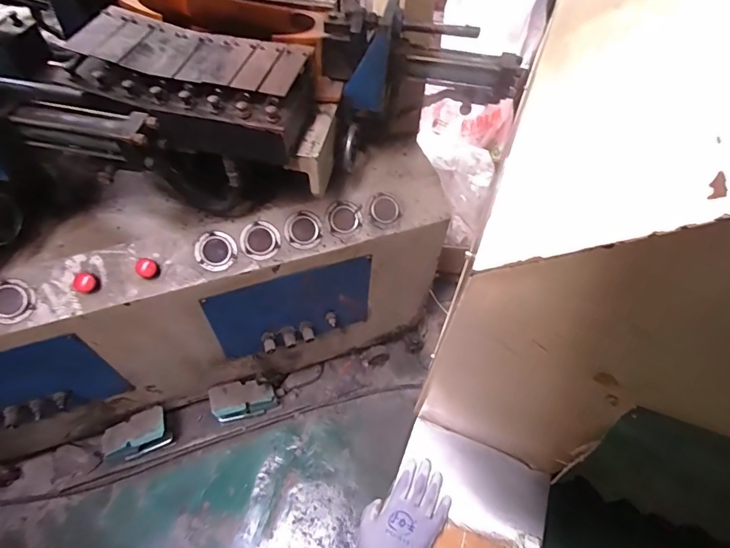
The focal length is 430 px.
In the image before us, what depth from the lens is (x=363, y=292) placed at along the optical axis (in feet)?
4.029

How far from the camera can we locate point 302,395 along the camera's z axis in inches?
58.63

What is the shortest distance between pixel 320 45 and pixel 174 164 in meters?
0.390

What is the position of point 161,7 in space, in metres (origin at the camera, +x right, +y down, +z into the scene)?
(-0.424, -0.555, 0.889)

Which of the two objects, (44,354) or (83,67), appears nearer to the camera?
(83,67)

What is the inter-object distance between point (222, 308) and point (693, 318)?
100.2 centimetres

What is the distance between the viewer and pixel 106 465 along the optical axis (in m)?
1.327

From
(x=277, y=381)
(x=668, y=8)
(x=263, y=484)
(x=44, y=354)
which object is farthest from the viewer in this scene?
(x=277, y=381)

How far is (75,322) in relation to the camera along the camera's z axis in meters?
0.907

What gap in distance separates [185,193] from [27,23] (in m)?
0.459

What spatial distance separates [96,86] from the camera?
728 mm

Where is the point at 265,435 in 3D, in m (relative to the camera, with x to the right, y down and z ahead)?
(-0.333, 0.541, 1.430)

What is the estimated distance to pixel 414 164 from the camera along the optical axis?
3.634 ft

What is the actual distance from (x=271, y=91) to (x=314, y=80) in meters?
0.159

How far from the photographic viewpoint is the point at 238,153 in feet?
2.652

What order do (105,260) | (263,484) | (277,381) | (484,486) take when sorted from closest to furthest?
1. (484,486)
2. (105,260)
3. (263,484)
4. (277,381)

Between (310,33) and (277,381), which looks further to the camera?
(277,381)

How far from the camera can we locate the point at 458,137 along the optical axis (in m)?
1.706

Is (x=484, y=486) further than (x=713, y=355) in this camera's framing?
No

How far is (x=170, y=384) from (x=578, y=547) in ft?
3.585

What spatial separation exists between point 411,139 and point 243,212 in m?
0.519

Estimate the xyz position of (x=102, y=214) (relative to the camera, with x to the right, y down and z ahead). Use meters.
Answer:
(-0.598, -0.136, 0.974)

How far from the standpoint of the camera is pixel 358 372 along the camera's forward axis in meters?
1.572
